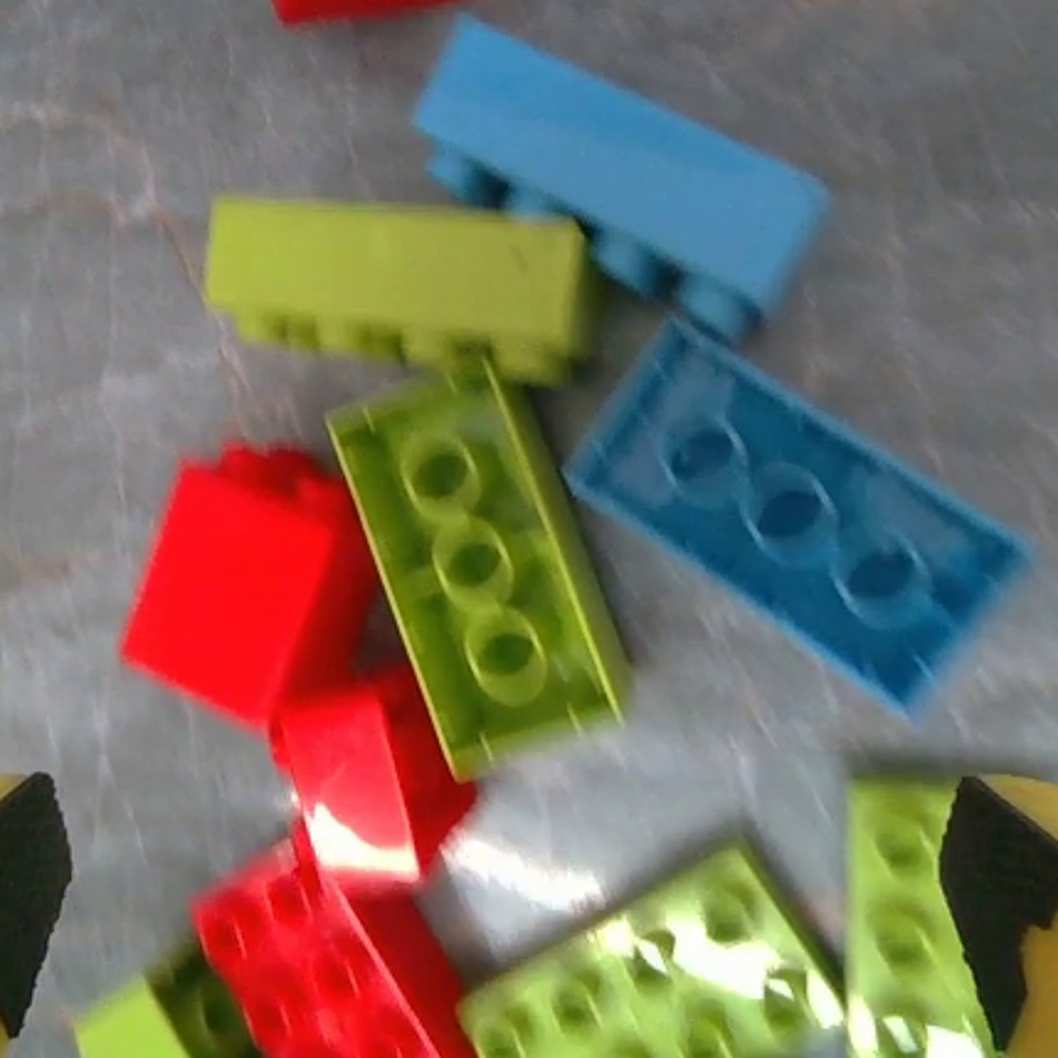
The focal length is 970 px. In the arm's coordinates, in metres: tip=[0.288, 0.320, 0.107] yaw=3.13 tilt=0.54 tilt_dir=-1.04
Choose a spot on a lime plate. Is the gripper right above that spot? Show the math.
Lime plate: at (477, 568)
Going straight down, the gripper lands at: (626, 673)
Offset right in the image: about -0.025 m
Offset up in the image: about 0.016 m
Image right, in the arm's axes = (cos(yaw), sin(yaw)) = (cos(3.13), sin(3.13)) = (-1.000, 0.012)
Image up, in the arm's axes = (-sin(yaw), cos(yaw)) = (-0.012, -1.000)
Move = offset right * image right + offset up * image up = -0.025 * (-1.000, 0.012) + 0.016 * (-0.012, -1.000) = (0.025, -0.016) m
Goal = tip + move = (0.288, 0.320) + (0.025, -0.016) = (0.313, 0.304) m
Distance to move = sqrt(0.025^2 + (-0.016)^2) = 0.030 m
Lined up (within 0.02 m)? 0.030 >= 0.02, so no
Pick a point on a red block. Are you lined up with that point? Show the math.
Red block: at (250, 588)
Going straight down, the gripper lands at: (626, 673)
Offset right in the image: about -0.061 m
Offset up in the image: about 0.013 m
Image right, in the arm's axes = (cos(yaw), sin(yaw)) = (cos(3.13), sin(3.13)) = (-1.000, 0.012)
Image up, in the arm's axes = (-sin(yaw), cos(yaw)) = (-0.012, -1.000)
Move = offset right * image right + offset up * image up = -0.061 * (-1.000, 0.012) + 0.013 * (-0.012, -1.000) = (0.061, -0.014) m
Goal = tip + move = (0.288, 0.320) + (0.061, -0.014) = (0.349, 0.306) m
Distance to move = sqrt(0.061^2 + (-0.014)^2) = 0.063 m
Lined up (within 0.02 m)? 0.063 >= 0.02, so no
